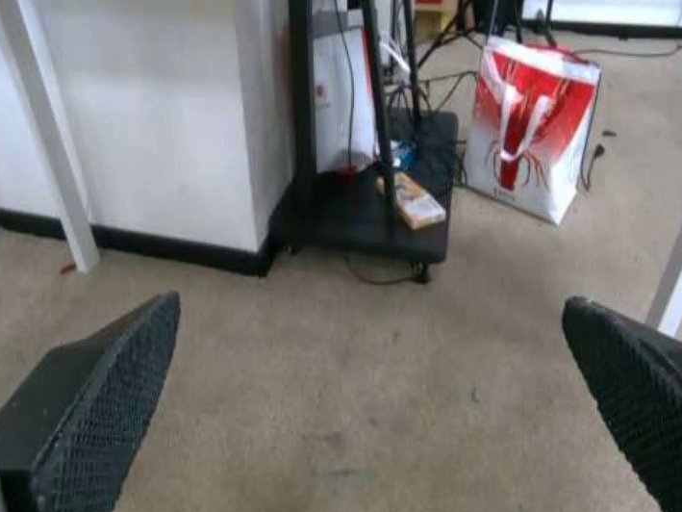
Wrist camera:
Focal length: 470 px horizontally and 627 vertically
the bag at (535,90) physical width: 11.4in
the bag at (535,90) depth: 45.4in
